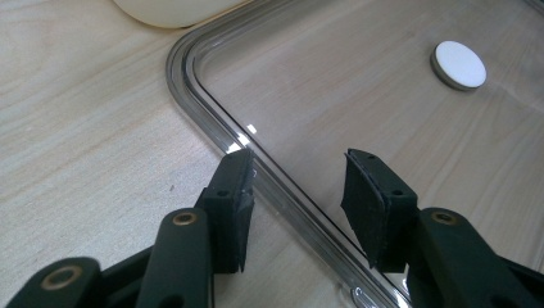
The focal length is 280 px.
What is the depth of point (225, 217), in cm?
6.9
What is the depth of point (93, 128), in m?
0.108
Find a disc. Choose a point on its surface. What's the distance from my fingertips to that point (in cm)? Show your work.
Where the fingertips would meet: pixel (295, 172), depth ≈ 11.4 cm
Disc: pixel (458, 63), depth ≈ 17.2 cm
Ahead = object depth - fingertip depth = 17.2 - 11.4 = 5.8 cm
Right of the fingertips ≈ 10.7 cm
Down from the fingertips ≈ -6.4 cm
Total distance = √(ahead² + right² + down²) = √(5.8² + 10.7² + (-6.4)²) = 13.8 cm
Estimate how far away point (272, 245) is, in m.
0.108
